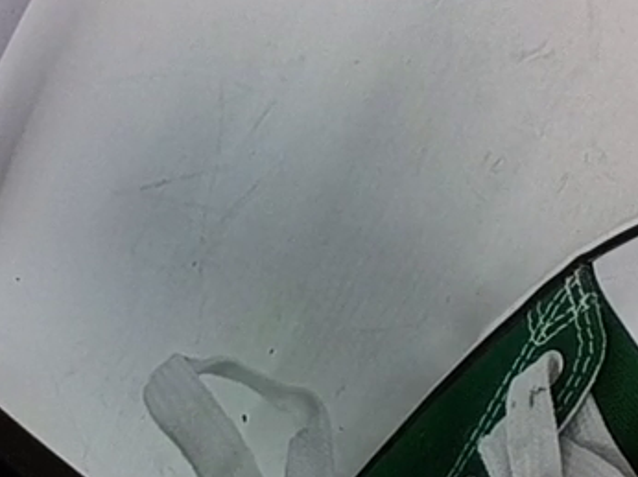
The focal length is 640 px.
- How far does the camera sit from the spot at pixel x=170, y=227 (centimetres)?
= 29.2
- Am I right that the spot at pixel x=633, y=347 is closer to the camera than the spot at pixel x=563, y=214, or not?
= Yes.
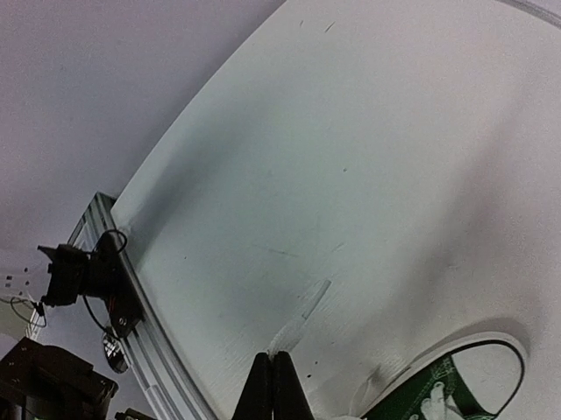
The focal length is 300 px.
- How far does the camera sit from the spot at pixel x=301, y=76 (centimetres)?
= 41.3
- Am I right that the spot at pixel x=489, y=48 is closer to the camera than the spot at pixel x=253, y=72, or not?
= Yes.
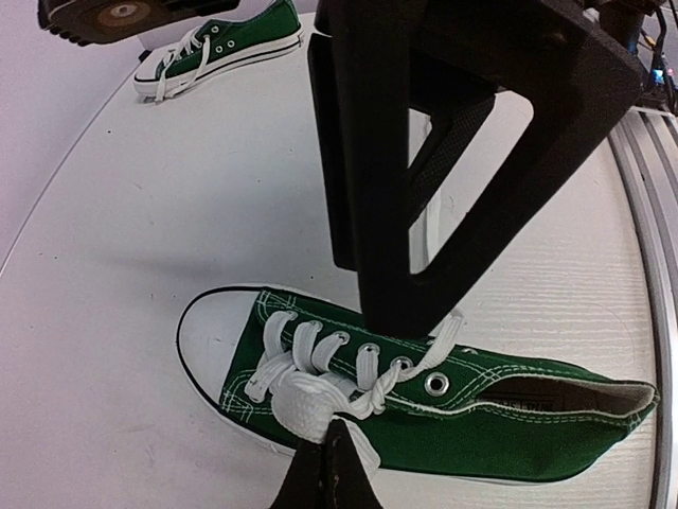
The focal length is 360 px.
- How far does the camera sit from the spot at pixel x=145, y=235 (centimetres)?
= 31.2
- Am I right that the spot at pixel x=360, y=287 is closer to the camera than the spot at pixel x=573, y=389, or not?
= Yes.
